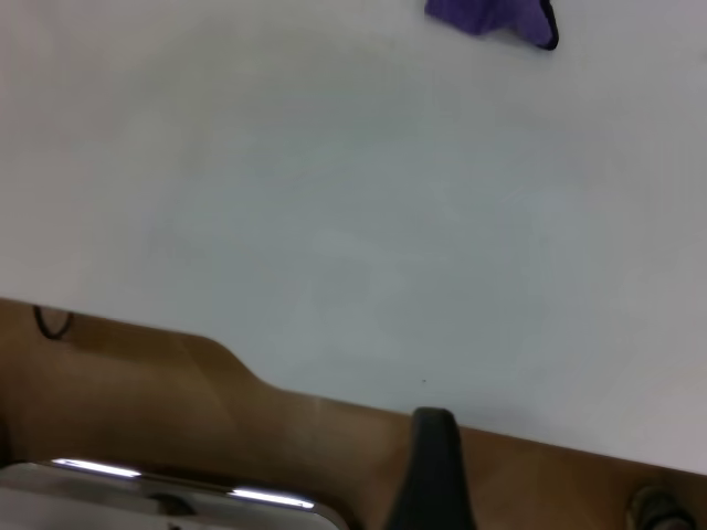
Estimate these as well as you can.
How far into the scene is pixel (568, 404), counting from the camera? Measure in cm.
44.2
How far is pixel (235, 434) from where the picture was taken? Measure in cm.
65.4
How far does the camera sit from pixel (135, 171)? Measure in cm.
47.9
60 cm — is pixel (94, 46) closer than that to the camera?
Yes
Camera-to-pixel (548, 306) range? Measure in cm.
45.3
